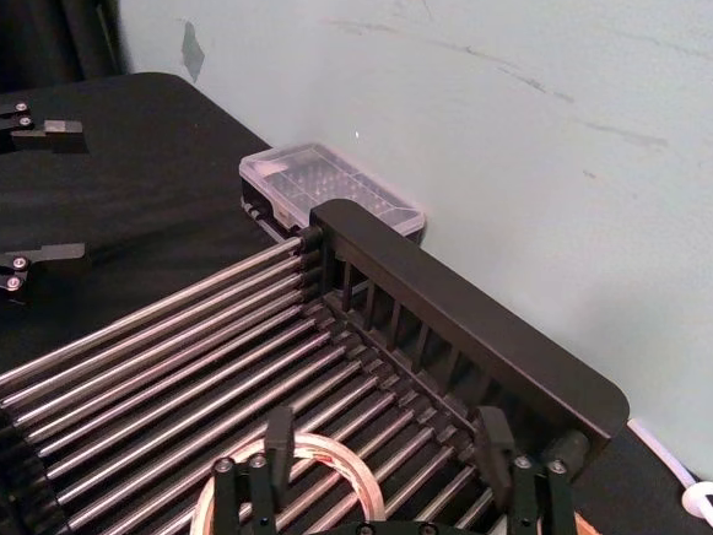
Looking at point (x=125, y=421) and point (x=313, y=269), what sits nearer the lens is point (x=125, y=421).
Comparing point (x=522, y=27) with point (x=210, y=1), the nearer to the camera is point (x=522, y=27).
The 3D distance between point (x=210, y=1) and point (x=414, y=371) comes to 50.3 centimeters.
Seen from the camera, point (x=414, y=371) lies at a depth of 30.8 centimeters.
